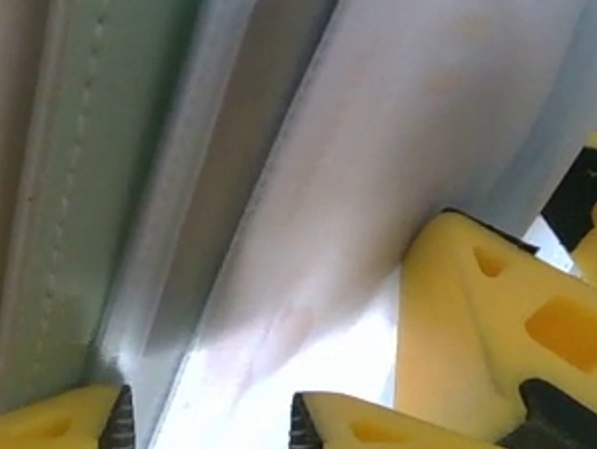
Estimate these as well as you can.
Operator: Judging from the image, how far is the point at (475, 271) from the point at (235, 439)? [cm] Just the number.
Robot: 4.9
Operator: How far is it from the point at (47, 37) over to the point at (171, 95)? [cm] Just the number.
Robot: 1.5
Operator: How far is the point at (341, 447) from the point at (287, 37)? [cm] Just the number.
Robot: 4.1
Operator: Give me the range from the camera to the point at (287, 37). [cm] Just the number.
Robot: 8.2
